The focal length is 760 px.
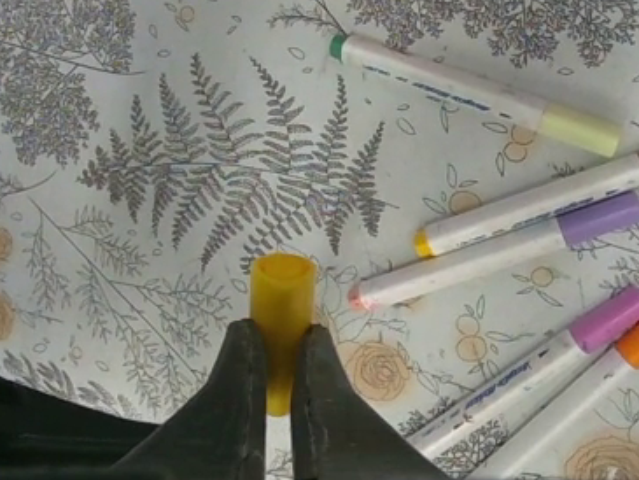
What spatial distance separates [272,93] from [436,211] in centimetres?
9.1

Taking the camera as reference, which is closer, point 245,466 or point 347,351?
point 245,466

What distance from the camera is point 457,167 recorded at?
1.052 feet

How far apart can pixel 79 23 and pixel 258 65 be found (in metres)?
0.100

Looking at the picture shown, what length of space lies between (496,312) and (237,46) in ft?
0.543

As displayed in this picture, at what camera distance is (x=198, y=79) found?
1.167 feet

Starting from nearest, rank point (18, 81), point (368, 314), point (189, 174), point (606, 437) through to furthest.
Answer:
1. point (606, 437)
2. point (368, 314)
3. point (189, 174)
4. point (18, 81)

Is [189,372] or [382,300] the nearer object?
[382,300]

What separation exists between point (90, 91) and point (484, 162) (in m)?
0.196

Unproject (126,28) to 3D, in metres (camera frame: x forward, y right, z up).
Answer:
(0.366, -0.094, 0.102)

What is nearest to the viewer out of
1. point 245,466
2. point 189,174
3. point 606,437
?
point 245,466

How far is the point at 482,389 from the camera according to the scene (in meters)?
0.319

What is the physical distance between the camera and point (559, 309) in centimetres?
31.2

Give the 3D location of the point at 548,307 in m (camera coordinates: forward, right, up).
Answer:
(0.313, 0.093, -0.028)

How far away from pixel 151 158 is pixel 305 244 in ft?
0.291

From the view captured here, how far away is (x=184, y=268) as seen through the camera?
36.5 centimetres

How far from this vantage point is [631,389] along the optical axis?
30.5cm

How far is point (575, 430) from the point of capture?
12.32 inches

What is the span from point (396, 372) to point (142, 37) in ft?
0.649

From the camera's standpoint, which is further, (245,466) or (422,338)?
(422,338)

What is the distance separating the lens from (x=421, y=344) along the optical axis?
1.086 ft

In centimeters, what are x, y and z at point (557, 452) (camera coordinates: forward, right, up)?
(31.6, 9.8, -8.8)

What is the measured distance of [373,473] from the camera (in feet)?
0.257
